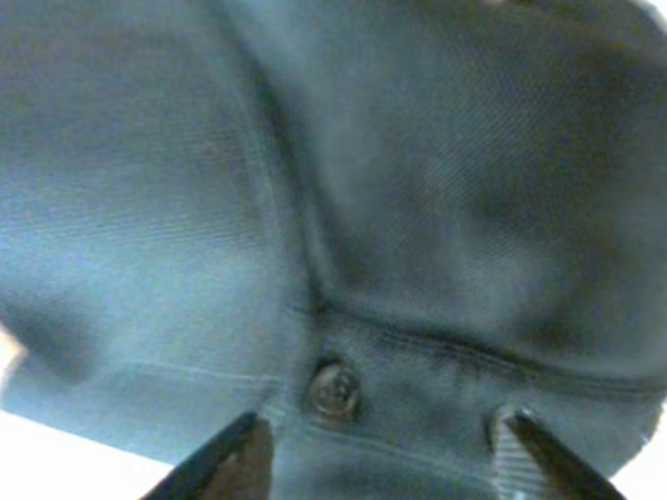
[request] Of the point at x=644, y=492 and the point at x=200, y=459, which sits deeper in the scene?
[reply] The point at x=644, y=492 is more distant.
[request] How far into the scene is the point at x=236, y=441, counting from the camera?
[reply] About 8.0 cm.
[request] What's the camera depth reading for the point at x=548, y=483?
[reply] 6.5 cm or so.
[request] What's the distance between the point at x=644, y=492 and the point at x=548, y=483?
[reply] Roughly 14.7 cm.
